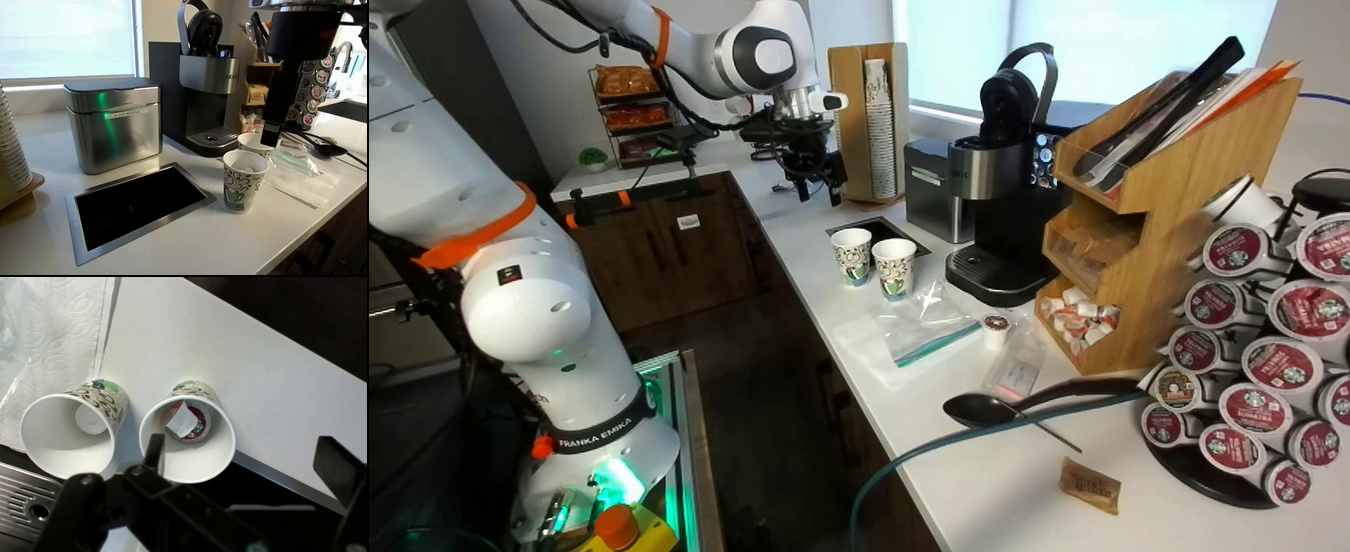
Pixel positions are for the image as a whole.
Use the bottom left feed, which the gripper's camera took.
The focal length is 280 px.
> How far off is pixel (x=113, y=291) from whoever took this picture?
Estimated at 31.4 cm.
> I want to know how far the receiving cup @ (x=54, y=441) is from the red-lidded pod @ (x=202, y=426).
That's roughly 15.6 cm.
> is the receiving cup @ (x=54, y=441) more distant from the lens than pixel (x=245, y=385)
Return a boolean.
False
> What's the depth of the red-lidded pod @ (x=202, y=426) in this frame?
Looks like 30.5 cm.
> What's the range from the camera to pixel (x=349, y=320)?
The camera is 102.1 cm from pixel (x=349, y=320).
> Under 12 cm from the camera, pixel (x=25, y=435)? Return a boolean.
False
